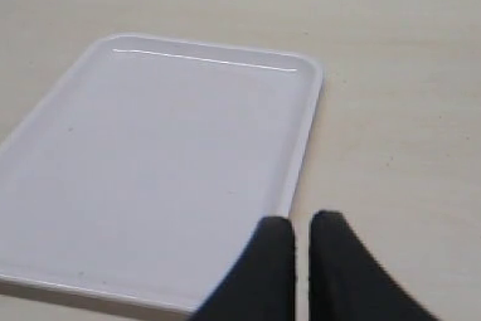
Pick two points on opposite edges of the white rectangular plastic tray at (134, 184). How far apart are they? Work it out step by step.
True span ≈ 19.0 cm
Opposite edges: (4, 143), (292, 192)
Span in the image = √((292 - 4)² + (192 - 143)²) = 292 px
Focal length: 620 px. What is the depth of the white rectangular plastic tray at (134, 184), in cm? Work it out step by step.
Depth = focal length × true span / span in the image = 620 × 19.0 / 292 = 40.3 cm
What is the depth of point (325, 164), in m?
0.414
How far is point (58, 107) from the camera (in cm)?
44.4
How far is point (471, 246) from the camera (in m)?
0.364
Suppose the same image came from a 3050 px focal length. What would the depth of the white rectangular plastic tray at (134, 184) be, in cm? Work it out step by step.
Depth = focal length × true span / span in the image = 3050 × 19.0 / 292 = 198.5 cm
